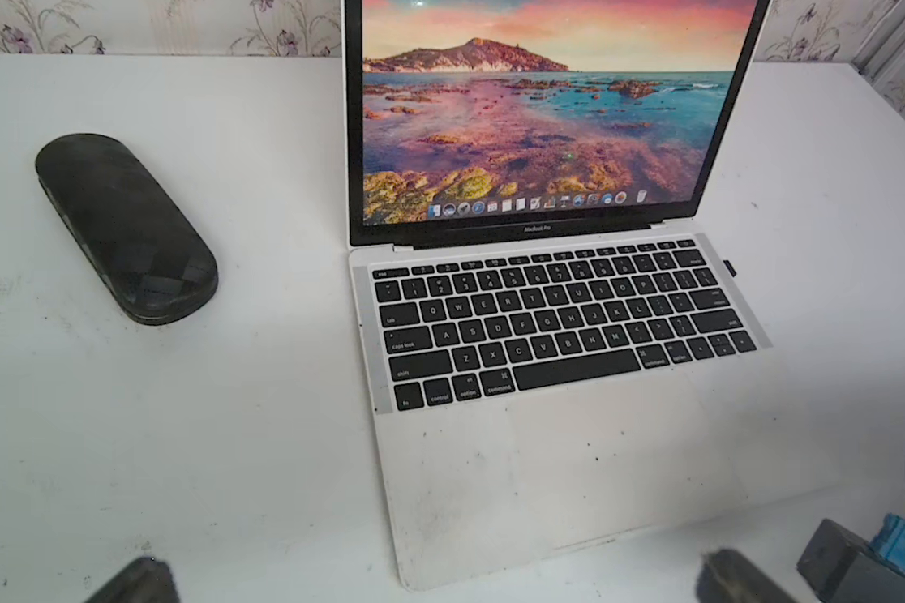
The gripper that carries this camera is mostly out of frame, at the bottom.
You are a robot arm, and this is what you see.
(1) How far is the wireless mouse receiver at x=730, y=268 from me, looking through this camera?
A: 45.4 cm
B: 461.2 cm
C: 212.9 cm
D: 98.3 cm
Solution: A
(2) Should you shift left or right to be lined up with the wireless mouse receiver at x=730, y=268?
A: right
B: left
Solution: A
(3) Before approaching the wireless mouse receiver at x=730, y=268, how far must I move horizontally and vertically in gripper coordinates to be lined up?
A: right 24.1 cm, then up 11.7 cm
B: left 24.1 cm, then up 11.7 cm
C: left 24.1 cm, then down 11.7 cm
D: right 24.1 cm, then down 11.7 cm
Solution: D
